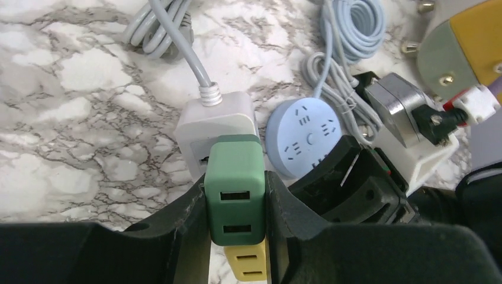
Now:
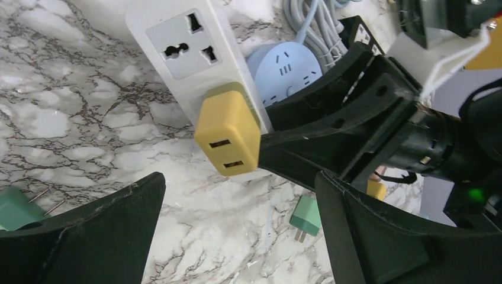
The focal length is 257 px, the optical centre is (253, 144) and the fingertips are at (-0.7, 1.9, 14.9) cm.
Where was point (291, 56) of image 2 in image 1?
[309, 109]
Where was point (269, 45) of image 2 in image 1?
[290, 100]
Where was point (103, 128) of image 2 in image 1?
[160, 173]
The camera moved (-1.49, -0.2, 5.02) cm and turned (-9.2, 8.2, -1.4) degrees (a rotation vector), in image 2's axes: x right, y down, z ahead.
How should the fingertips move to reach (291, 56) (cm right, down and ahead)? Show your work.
Match in image 1: (309, 109)
Lens distortion: small
Corrected for the turn = (309, 109) rotated by (9.2, -8.2, 1.4) degrees = (274, 68)
Shift in x = 274 − 291 = -17 px
Pixels from centre = 274 − 253 = 21 px
Depth = (focal length × move right − pixels from centre × move ahead) ÷ shift = (257 × (-1.49) − 21 × 5.02) ÷ (-17) = (-382.93 − 105.42) ÷ (-17) = -488.35 ÷ (-17) = 28.7 cm
Right of the camera = (x − centre x) × depth ÷ focal length = (291 − 253) × 28.7 ÷ 257 = 4.2 cm
Down from the camera = (y − centre y) × depth ÷ focal length = (56 − 144) × 28.7 ÷ 257 = -9.8 cm
Offset = (right, down, depth) − fingertips = (4.2, -9.8, 28.7) − (-0.7, 1.9, 14.9) = (4.9, -11.7, 13.8) cm
Between the fingers? no
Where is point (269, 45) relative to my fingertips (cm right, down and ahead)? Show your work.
Match in image 1: (290, 100)
Lens distortion: small, but there's too little parallax to triangulate reliably
Depth by eye ≈ 28.6 cm
Right of the camera ≈ 1.7 cm
Down from the camera ≈ -11.2 cm
Offset = (right, down, depth) − fingertips = (1.7, -11.2, 28.6) − (-0.7, 1.9, 14.9) = (2.4, -13.1, 13.7) cm
Between the fingers? no
